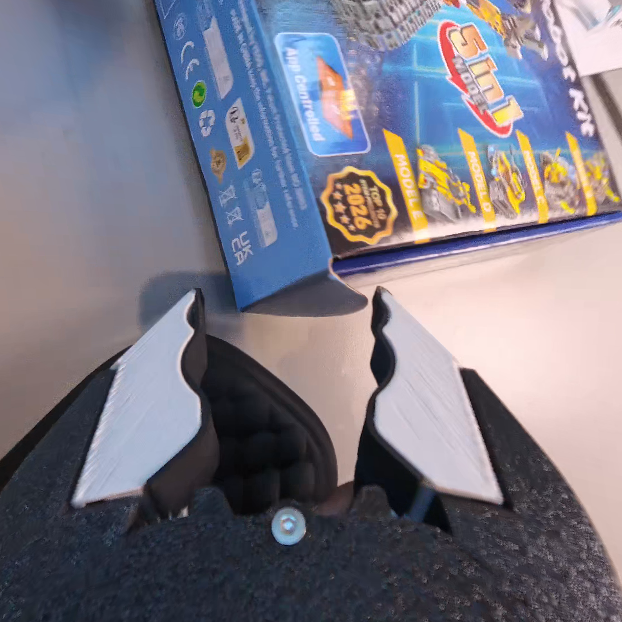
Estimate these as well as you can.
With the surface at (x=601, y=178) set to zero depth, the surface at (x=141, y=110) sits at -3.6 centimetres.
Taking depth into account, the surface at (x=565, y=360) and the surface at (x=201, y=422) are 28.8 centimetres apart.
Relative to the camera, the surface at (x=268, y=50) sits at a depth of 12.2 centimetres.
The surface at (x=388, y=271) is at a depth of 14.8 centimetres.
